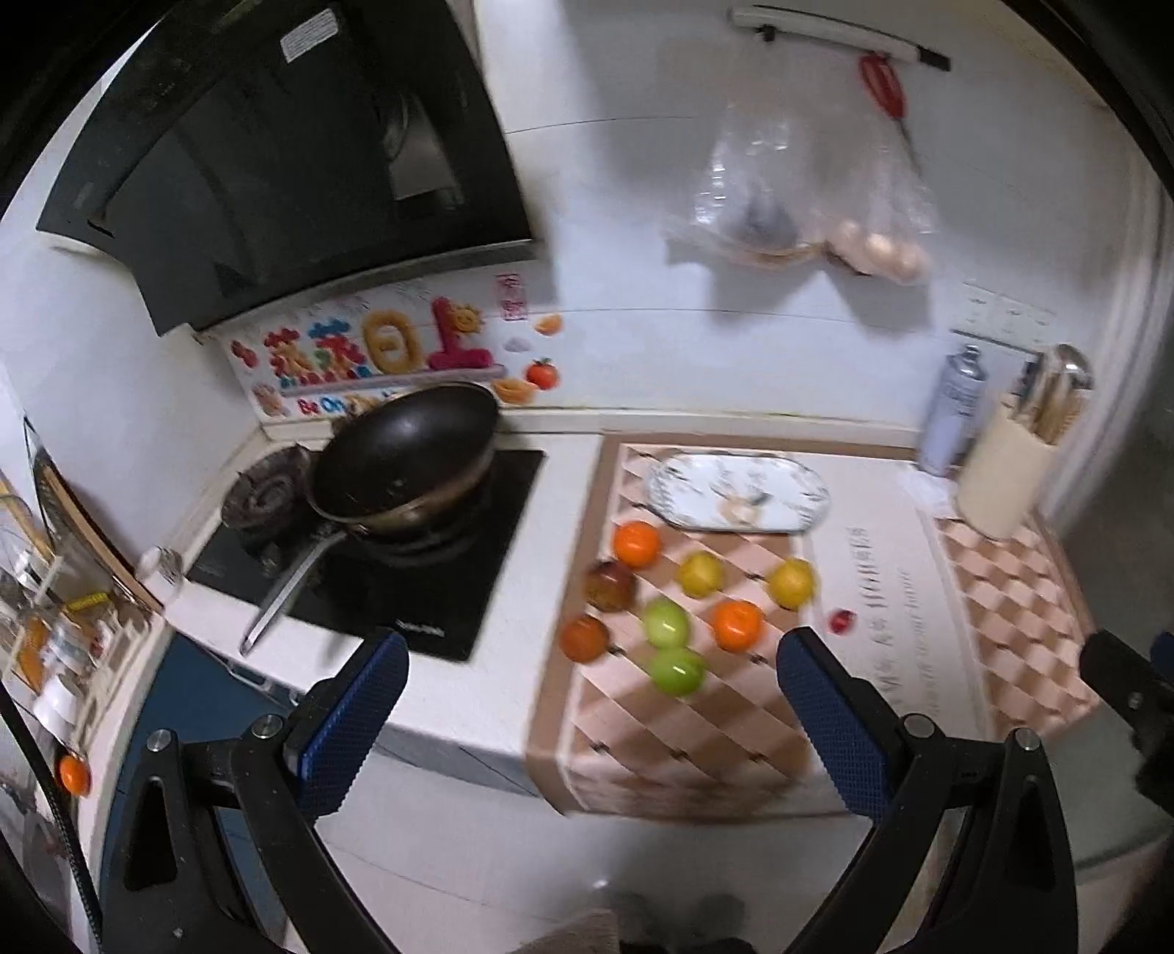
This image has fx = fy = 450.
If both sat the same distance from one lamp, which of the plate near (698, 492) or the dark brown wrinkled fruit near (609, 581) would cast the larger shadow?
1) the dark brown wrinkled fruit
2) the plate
2
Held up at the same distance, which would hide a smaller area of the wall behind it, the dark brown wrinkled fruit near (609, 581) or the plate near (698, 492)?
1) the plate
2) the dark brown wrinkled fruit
2
